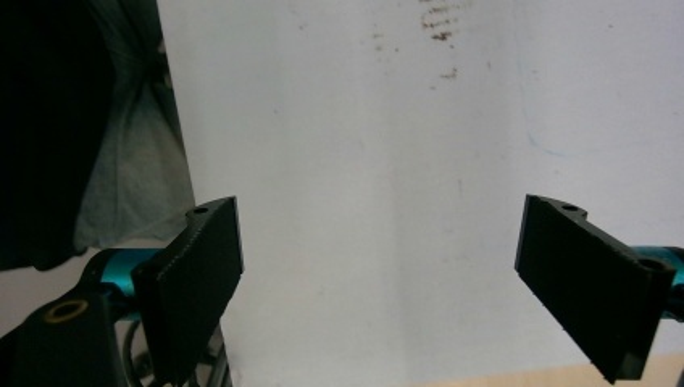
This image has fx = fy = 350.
> Is the surface at 444,365 less than 70 centimetres out from the lens? Write 1 for yes and 0 for no.
1
> Between the surface at 187,18 and the surface at 57,186, what's closest to the camera?
surface at 187,18
> So how far away from us is the surface at 312,102 in this picture (centimeters)? Digits only.
30.7
> What's the range from the camera to the surface at 307,121 (centimeters)? Digits only.
30.8
> 50 centimetres: is the surface at 405,42 farther than that from the camera? Write 1 for yes and 0 for no.
0
> What is the depth value of the surface at 460,45 (centimeters)? Digits only.
29.6
> What is the direct line distance between the surface at 405,42 and the surface at 460,45 (centimeters)? Digits only.
4.6
